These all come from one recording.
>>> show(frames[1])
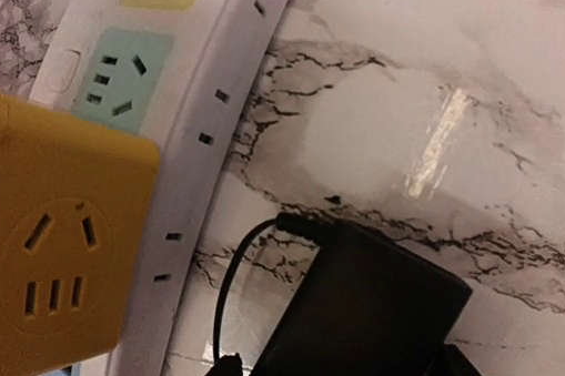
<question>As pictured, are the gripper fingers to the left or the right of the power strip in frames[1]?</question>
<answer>right</answer>
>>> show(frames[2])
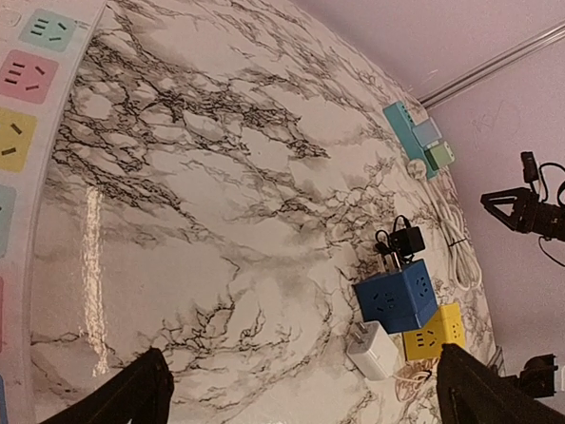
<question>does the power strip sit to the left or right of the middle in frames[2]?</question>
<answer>left</answer>
